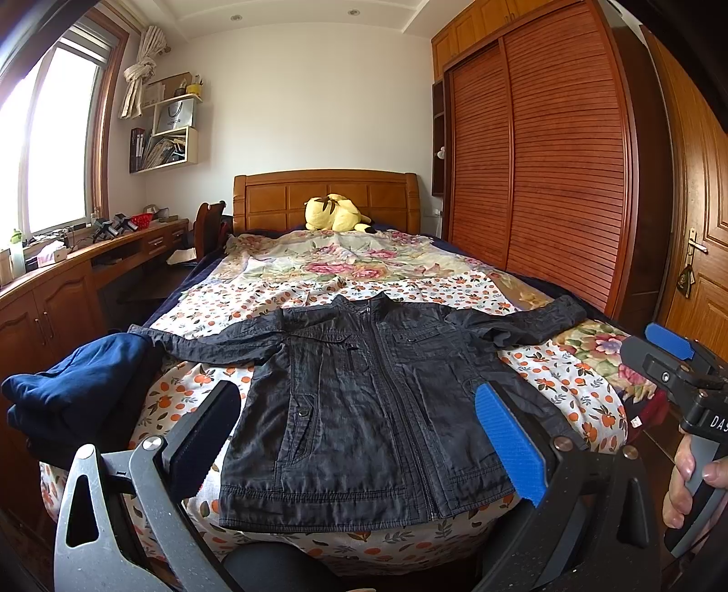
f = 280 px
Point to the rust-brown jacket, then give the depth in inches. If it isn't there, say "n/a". n/a
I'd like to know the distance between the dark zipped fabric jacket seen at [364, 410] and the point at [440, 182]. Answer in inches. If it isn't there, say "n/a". About 81.9 inches
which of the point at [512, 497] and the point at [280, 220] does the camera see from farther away The point at [280, 220]
